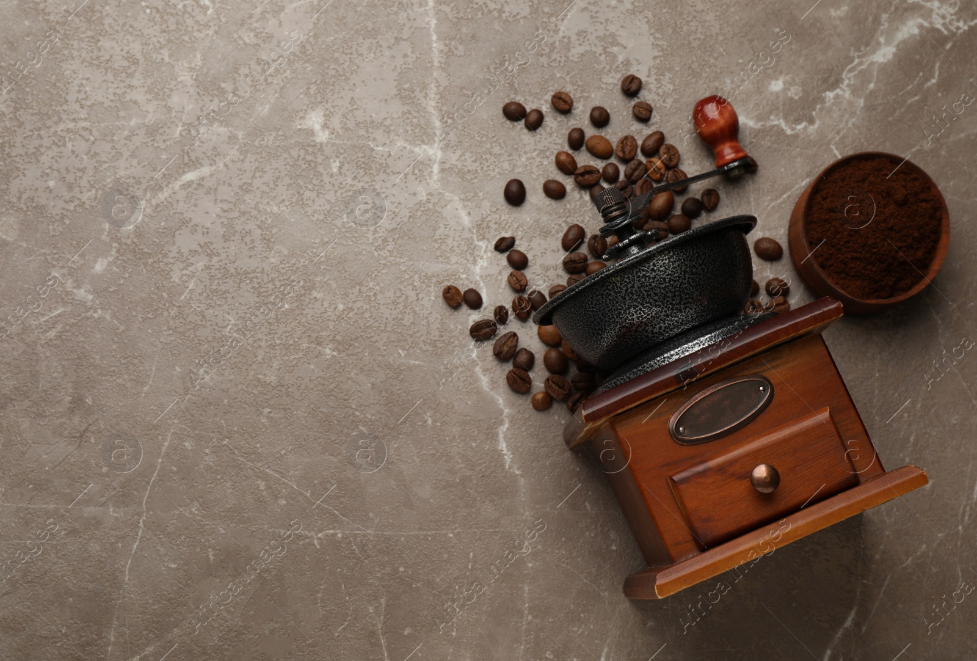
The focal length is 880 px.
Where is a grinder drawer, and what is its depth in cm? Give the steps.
Pixel: (736, 492)
Endpoints: (685, 514), (843, 445)
Span in pixels = sqrt((843 - 685)^2 + (514 - 445)^2) = 172 px
Physical span: about 7.3 cm
Distance = focal length * physical span / span in pixels = 880 * 7.3 / 172 = 37.3 cm
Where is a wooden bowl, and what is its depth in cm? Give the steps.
Pixel: (811, 259)
Endpoints: (791, 257), (947, 226)
Span in pixels = sqrt((947 - 791)^2 + (257 - 226)^2) = 159 px
Physical span: about 8.0 cm
Distance = focal length * physical span / span in pixels = 880 * 8.0 / 159 = 44.3 cm
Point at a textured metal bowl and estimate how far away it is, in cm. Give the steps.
Pixel: (656, 292)
Endpoints: (560, 333), (747, 249)
Span in pixels = sqrt((747 - 560)^2 + (333 - 249)^2) = 205 px
Physical span: about 8.8 cm
Distance = focal length * physical span / span in pixels = 880 * 8.8 / 205 = 37.8 cm
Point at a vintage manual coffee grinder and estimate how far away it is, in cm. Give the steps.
Pixel: (713, 394)
Endpoints: (647, 195), (764, 550)
Span in pixels = sqrt((764 - 647)^2 + (550 - 195)^2) = 374 px
Physical span: about 15.9 cm
Distance = focal length * physical span / span in pixels = 880 * 15.9 / 374 = 37.4 cm
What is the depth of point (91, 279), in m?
0.466
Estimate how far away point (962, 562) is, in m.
0.452
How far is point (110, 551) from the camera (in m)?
0.455
